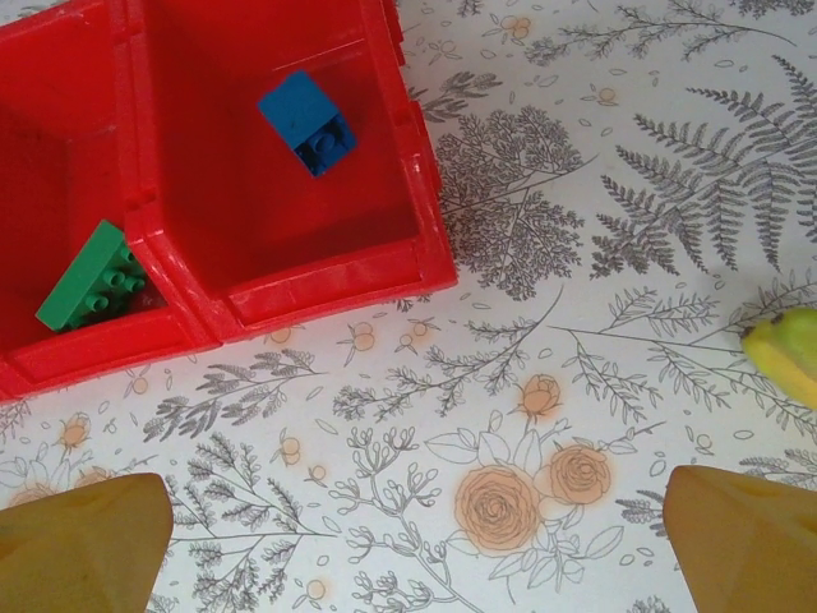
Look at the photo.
direction to move the blue lego @ (310, 124) to reach the green lego @ (95, 290), left or right: left
In image terms, the vertical direction the blue lego @ (310, 124) must move to reach the green lego @ (95, 290) is down.
